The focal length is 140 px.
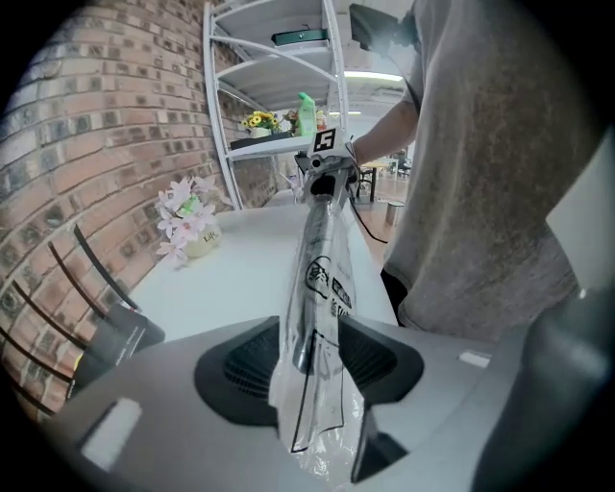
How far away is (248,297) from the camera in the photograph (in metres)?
0.23

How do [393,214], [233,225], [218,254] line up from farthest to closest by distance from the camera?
1. [393,214]
2. [233,225]
3. [218,254]

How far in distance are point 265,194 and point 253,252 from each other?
3.451 ft

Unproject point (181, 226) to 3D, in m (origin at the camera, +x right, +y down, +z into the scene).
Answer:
(-0.275, -0.038, 0.259)

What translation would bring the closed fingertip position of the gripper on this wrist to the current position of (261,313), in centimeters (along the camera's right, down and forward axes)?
(-7.7, 5.6, 9.6)

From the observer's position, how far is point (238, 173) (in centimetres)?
82.2

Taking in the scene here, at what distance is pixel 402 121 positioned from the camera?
0.783 ft

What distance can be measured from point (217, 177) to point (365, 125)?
4253mm

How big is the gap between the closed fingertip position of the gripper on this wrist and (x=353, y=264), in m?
0.19

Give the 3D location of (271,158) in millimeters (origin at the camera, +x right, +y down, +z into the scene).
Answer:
(-370, -911, 1386)

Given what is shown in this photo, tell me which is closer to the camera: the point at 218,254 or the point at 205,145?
the point at 218,254

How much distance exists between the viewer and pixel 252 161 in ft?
3.24

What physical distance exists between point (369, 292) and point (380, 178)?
14.412 ft

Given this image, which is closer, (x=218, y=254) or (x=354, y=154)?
(x=354, y=154)

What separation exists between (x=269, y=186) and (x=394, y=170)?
389.1 cm

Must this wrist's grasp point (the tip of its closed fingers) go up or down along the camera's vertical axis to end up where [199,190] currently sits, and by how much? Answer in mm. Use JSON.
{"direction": "up", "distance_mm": 180}

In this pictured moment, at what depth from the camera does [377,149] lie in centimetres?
29.7

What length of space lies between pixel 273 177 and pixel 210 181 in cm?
128.1

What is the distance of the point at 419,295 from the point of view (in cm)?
17.5

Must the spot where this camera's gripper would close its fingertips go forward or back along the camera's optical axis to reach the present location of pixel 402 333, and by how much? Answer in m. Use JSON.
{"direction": "back", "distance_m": 0.042}

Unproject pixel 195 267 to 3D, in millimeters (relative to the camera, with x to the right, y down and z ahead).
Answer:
(-277, 61, 308)

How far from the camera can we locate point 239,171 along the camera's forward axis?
82.8 cm

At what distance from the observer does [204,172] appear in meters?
0.54

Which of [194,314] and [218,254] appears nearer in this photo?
[194,314]

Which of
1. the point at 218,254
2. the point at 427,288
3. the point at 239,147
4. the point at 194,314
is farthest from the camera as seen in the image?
the point at 239,147

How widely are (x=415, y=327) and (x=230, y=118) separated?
118.9 centimetres

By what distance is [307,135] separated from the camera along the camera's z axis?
61.1cm
